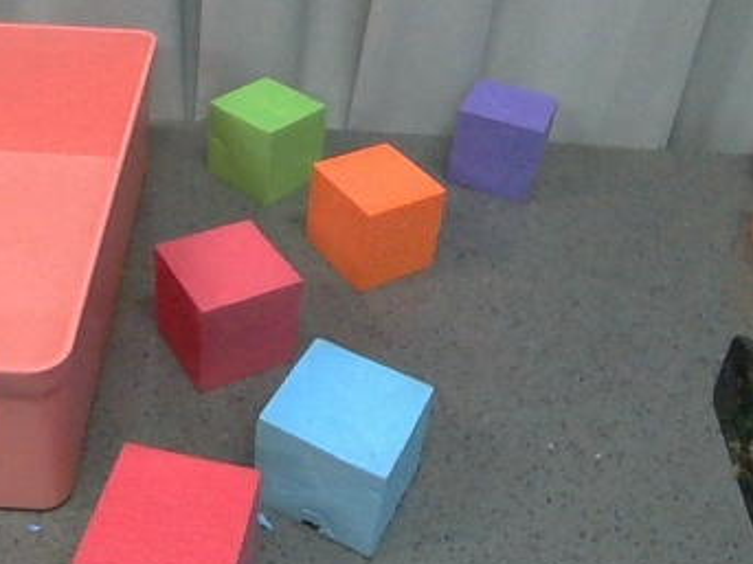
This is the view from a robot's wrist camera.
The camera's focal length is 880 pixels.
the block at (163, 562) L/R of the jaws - Left.
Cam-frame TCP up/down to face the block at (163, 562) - Down.
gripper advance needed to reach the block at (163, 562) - 133 millimetres.
